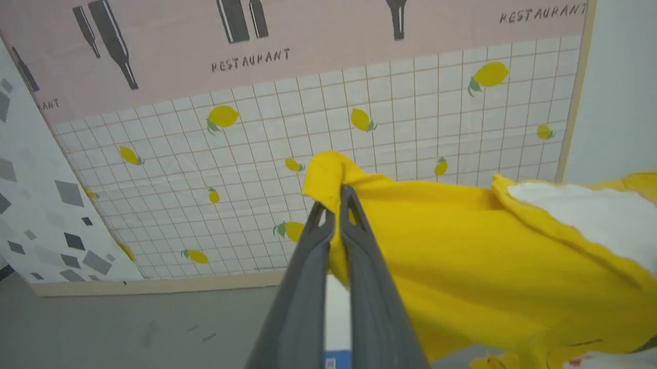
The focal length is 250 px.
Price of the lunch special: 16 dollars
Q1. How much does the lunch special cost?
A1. The lunch special costs 16 dollars.

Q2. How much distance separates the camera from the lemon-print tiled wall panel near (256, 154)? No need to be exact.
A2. 61 centimetres

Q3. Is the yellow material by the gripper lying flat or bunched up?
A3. The yellow material is bunched up and draped in folds.

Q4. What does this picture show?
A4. A dark gripper is in front of yellow and white fabric-like material, with a wall behind it decorated with a grid, lemons, bottles and the word RESTAURANT.

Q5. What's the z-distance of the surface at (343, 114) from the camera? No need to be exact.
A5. 57 centimetres

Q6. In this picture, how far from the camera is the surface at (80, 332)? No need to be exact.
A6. 76 centimetres

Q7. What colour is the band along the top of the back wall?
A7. The band along the top of the back wall is pale pink.

